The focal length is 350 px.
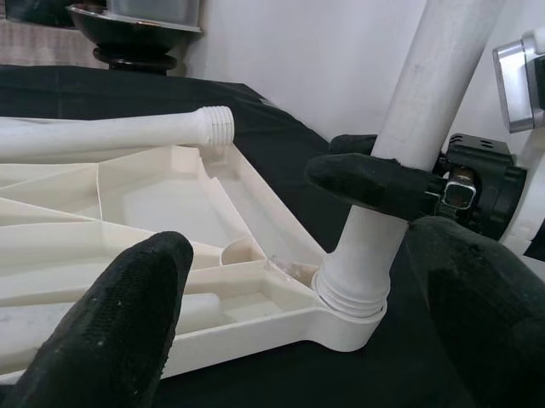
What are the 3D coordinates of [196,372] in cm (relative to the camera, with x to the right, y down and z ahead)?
(-4.6, 10.2, 20.9)

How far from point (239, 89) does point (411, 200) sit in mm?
771

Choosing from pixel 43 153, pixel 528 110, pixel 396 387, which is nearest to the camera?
pixel 528 110

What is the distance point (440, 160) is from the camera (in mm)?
191

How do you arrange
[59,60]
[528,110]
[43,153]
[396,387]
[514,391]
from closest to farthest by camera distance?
[514,391]
[528,110]
[396,387]
[43,153]
[59,60]

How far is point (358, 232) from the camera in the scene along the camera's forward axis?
8.64 inches

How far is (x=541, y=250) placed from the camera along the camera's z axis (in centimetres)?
16.2

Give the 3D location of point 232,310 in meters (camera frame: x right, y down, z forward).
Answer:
(-0.029, 0.076, 0.248)

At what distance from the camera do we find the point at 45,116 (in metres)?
0.491

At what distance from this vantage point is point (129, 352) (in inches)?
2.45

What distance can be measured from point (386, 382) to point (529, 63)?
20.5cm

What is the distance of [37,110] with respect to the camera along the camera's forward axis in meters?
0.512

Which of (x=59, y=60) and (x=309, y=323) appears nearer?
(x=309, y=323)

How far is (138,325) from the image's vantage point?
0.066 meters

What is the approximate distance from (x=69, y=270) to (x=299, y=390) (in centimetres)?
17.6

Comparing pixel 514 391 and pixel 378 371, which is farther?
pixel 378 371

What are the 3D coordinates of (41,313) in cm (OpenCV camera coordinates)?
(-12.1, 5.7, 17.9)

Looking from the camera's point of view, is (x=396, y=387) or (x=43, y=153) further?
(x=43, y=153)

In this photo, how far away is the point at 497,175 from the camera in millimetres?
169

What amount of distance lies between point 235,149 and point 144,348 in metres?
0.380

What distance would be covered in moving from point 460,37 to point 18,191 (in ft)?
1.160

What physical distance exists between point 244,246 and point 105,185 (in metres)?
0.168

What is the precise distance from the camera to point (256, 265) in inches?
10.50
